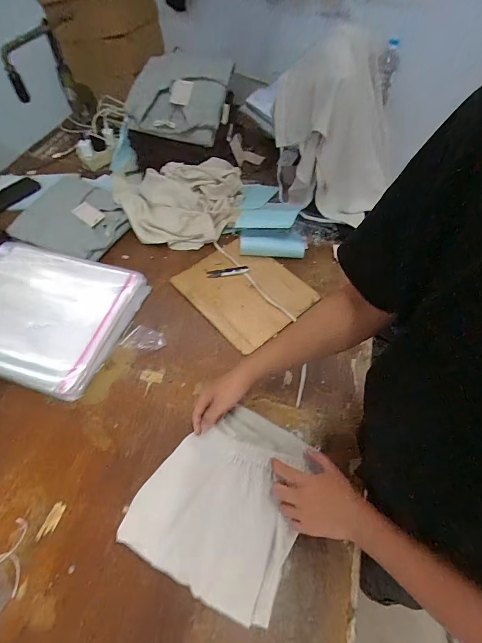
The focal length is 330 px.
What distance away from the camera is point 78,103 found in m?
1.06

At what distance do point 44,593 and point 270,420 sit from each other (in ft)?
1.40

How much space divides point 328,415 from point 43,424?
535 millimetres

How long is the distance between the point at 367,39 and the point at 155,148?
0.65m

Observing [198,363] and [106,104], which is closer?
[198,363]

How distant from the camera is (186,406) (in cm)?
64.4

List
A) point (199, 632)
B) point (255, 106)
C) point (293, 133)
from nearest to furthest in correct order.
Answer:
point (199, 632) → point (293, 133) → point (255, 106)

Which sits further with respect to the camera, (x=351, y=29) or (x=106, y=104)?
(x=106, y=104)

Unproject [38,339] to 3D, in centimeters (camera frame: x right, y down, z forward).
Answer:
(-40.5, 3.5, 66.6)

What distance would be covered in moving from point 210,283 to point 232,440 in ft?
1.29

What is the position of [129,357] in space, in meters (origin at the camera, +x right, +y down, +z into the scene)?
(-0.235, 0.076, 0.699)

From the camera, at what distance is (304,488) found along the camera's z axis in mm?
495

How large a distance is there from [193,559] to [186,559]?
10mm

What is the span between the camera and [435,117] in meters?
1.04

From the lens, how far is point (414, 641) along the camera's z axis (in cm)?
100.6

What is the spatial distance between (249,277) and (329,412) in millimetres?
369

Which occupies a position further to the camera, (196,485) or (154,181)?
(154,181)

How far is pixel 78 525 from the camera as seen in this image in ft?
1.77

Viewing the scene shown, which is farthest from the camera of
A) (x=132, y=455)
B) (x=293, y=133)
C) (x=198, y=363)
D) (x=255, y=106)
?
(x=255, y=106)

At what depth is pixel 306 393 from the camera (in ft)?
2.19

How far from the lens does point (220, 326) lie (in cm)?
75.0

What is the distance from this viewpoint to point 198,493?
53.8cm

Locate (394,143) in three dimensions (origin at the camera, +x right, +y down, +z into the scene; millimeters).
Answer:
(469, -543, 1014)
